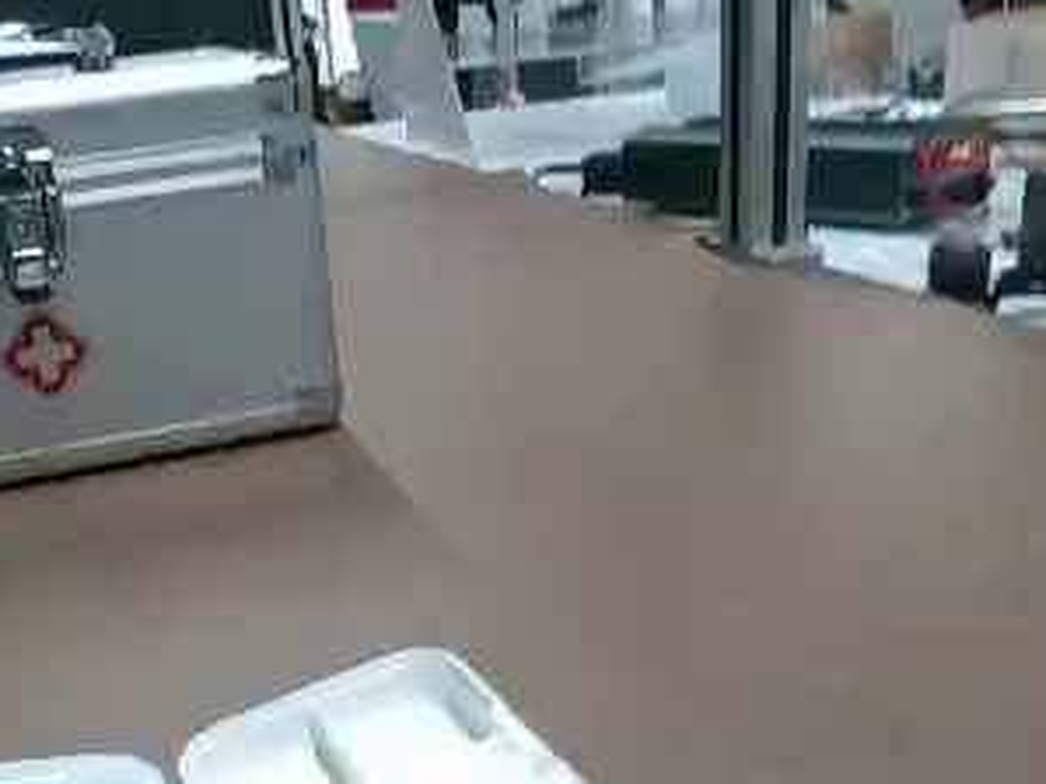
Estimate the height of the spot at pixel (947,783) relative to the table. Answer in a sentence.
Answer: It's 0.0 centimeters up.
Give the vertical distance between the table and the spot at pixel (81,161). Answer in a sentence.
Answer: It's 12.8 centimeters up.
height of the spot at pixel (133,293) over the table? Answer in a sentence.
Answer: Its height is 7.5 centimeters.
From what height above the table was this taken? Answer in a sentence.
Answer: The camera is at 18.6 centimeters.
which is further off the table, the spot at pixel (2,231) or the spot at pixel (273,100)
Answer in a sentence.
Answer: The spot at pixel (273,100) is higher.
